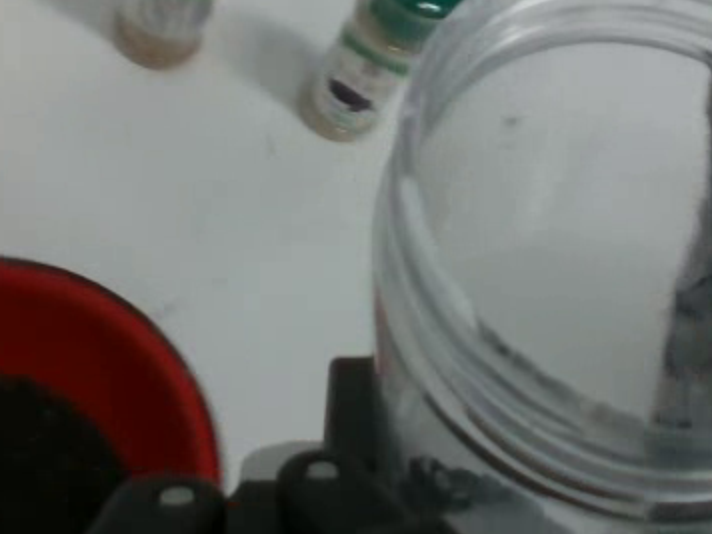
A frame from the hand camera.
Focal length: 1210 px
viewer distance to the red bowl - 0.418 m
